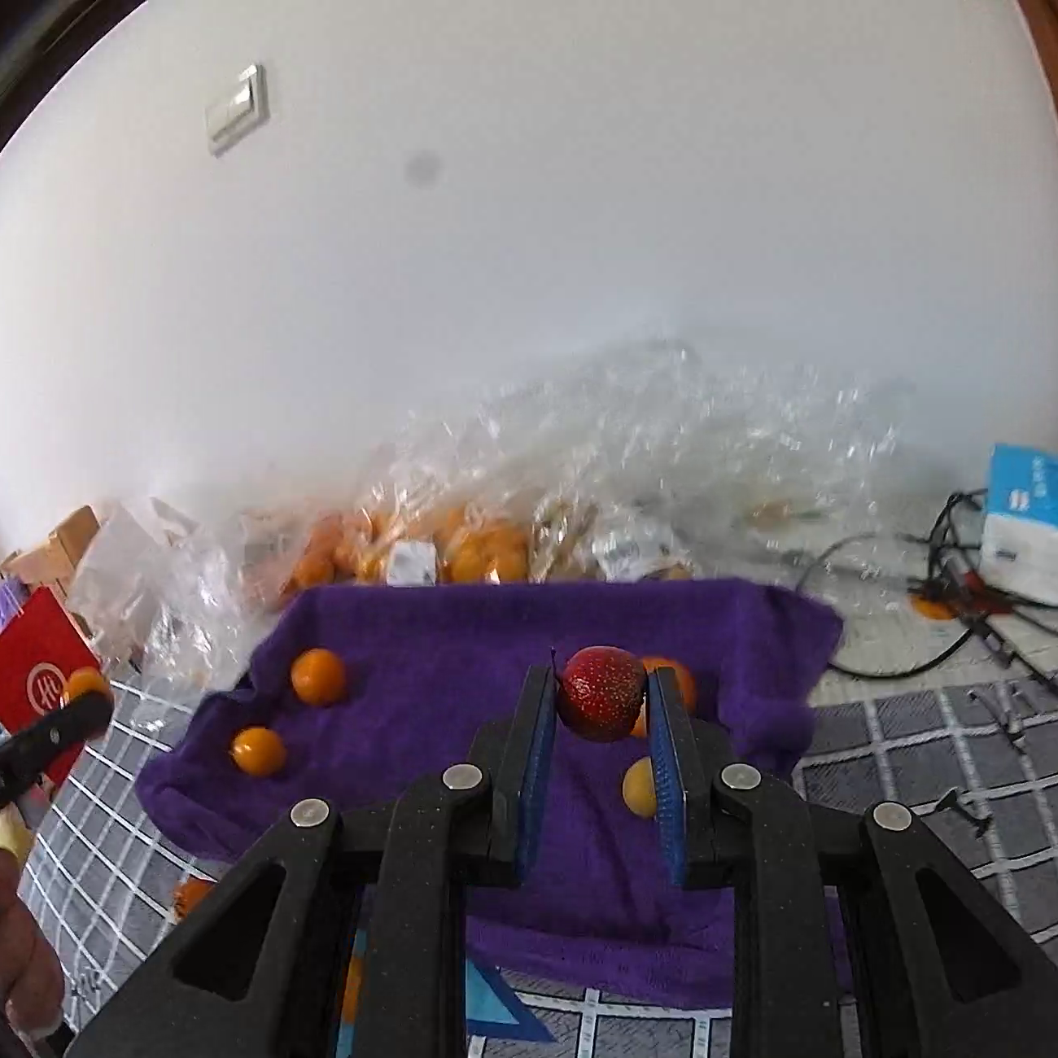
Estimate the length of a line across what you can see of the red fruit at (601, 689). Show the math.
True size ≈ 2.3 cm
Opposite edges: (601, 646), (601, 741)
Size in the image = 741 - 646 = 95 px
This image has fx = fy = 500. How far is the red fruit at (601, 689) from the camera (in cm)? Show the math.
Depth = focal length × true size / size in the image = 500 × 2.3 / 95 = 12.1 cm
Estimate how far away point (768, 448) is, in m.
0.323
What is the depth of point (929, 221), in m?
0.273
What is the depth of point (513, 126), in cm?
28.5
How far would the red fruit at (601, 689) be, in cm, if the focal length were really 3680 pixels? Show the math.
Depth = focal length × true size / size in the image = 3680 × 2.3 / 95 = 89.1 cm
